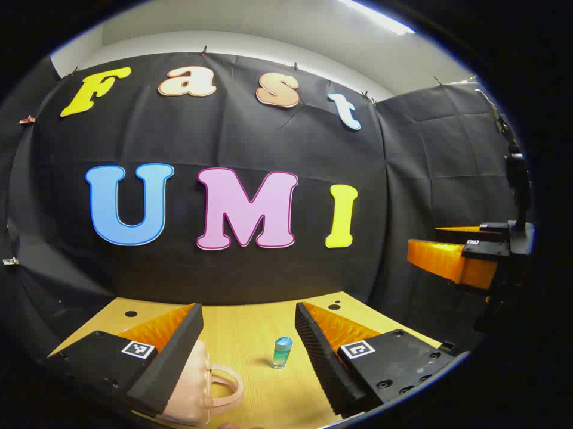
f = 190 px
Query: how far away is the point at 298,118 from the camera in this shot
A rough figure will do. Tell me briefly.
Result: From the lens, the point at 298,118 is about 73 cm away.
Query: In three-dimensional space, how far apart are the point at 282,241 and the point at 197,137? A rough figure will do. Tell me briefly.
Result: The 3D distance between the point at 282,241 and the point at 197,137 comes to 54 cm.
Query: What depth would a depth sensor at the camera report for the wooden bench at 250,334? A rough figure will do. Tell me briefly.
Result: Along the camera's viewing axis, the wooden bench at 250,334 is 53 cm out.
